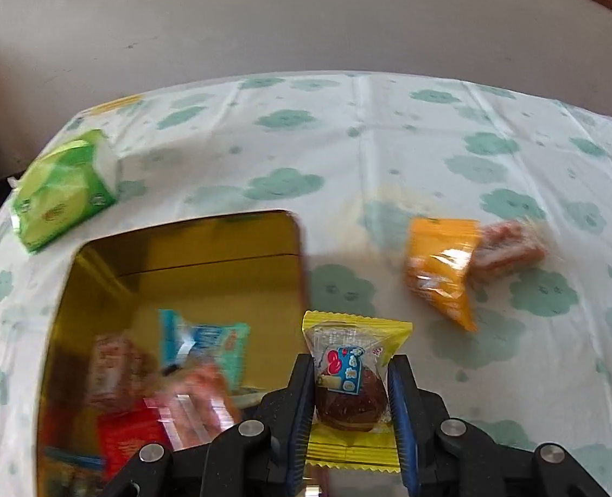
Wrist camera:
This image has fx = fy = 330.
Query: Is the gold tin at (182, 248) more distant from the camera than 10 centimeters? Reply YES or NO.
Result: YES
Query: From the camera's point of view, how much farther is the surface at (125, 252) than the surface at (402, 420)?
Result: Just about 14.5 centimeters.
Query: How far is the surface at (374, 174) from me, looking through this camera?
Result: About 29.7 centimeters from the camera.
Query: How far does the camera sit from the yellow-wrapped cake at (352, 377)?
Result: That's 10.7 centimeters.
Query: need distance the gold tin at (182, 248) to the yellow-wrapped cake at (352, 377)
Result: About 16.9 centimeters, straight-line.
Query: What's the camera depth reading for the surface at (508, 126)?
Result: Its depth is about 34.7 centimeters.
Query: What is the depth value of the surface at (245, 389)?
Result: The camera is 18.4 centimeters from the surface at (245, 389).
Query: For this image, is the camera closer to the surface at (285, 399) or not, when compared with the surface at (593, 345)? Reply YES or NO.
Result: YES
